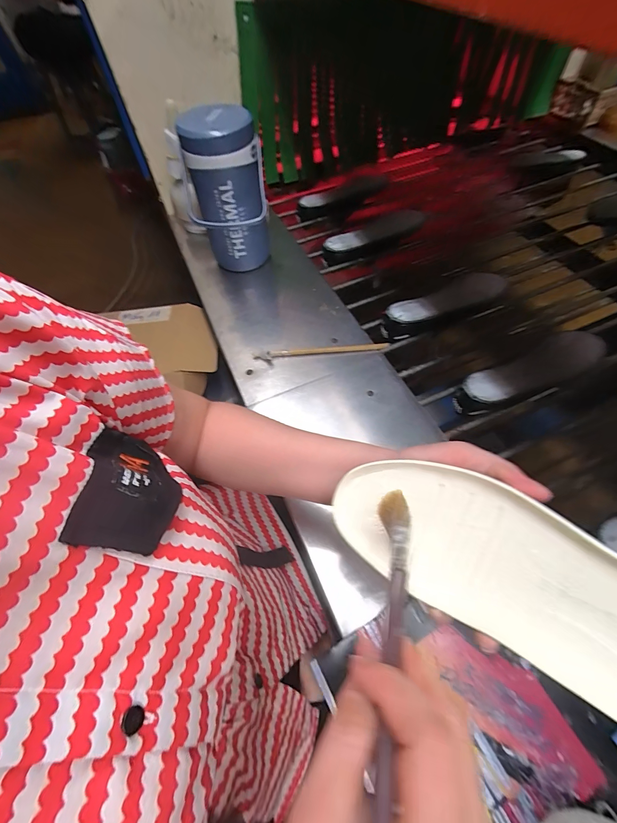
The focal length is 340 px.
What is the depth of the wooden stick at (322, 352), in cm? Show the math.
Opposite edges: (255, 357), (391, 346)
Actual span ≈ 23.0 cm
Span in pixels = √((391 − 255)² + (357 − 346)²) = 136 px
Distance from the camera = focal length × actual span ÷ span in pixels = 340 × 23.0 ÷ 136 = 57.5 cm
